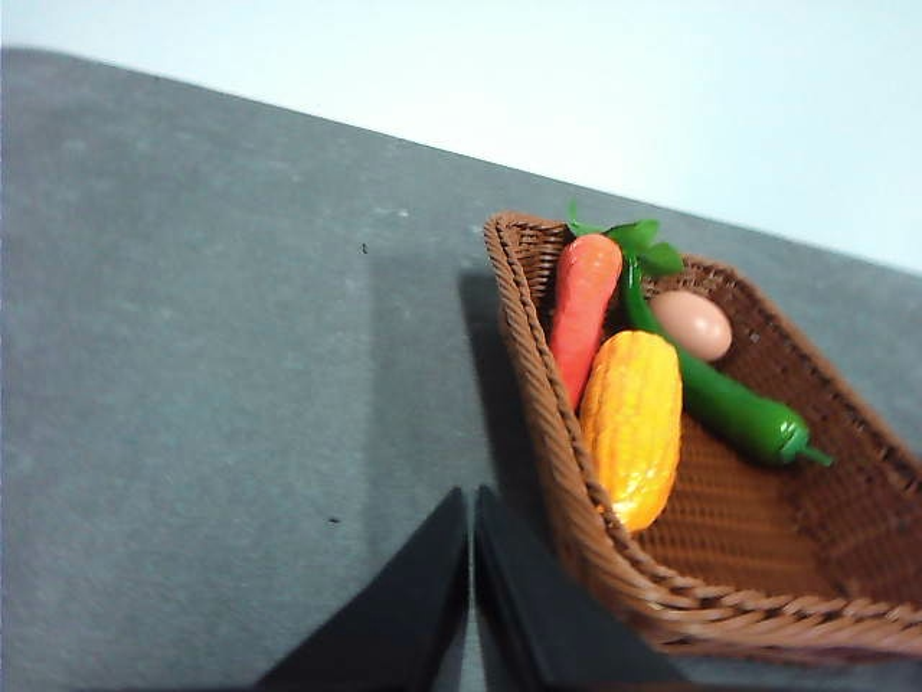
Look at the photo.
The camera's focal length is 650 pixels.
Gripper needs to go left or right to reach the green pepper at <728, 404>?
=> Right
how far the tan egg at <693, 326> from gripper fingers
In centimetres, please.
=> 32.9 centimetres
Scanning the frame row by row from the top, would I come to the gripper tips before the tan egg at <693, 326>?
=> No
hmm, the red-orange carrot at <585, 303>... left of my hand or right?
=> Right
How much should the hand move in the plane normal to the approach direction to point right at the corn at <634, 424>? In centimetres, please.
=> Right 6.9 centimetres; down 5.9 centimetres
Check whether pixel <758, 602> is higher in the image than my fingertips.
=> No
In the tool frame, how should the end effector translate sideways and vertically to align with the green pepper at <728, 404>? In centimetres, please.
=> Right 14.0 centimetres; down 8.5 centimetres
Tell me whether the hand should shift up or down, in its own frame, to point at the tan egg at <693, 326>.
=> Down
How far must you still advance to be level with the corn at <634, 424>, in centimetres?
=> 14.7 centimetres
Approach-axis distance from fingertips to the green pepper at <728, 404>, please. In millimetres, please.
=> 223 millimetres
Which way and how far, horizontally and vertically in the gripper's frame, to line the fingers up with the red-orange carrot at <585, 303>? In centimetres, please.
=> Right 6.4 centimetres; down 3.7 centimetres
